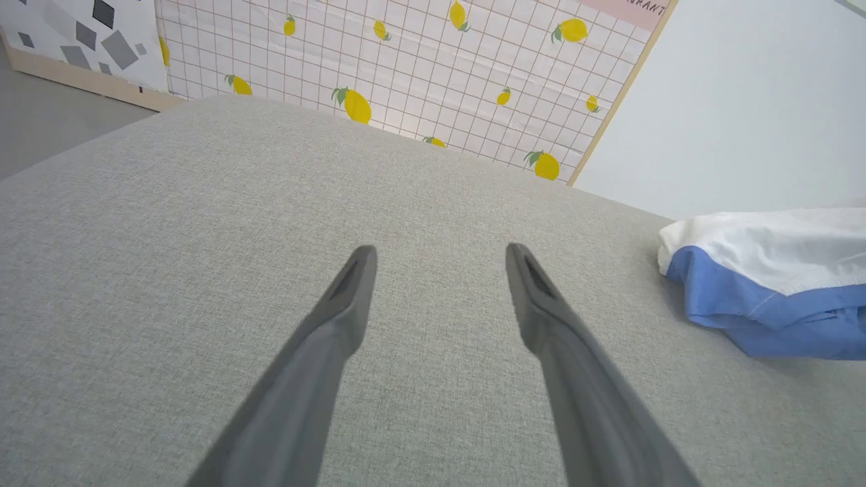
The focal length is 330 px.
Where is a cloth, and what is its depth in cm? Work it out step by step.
Pixel: (768, 268)
Endpoints: (762, 212), (762, 355)
Apparent span = 355 − 212 = 143 px
Real span ≈ 13.0 cm
Depth = focal length × real span / apparent span = 330 × 13.0 / 143 = 30.0 cm
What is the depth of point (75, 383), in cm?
15.0
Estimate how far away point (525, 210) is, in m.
0.373
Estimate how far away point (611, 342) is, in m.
0.249
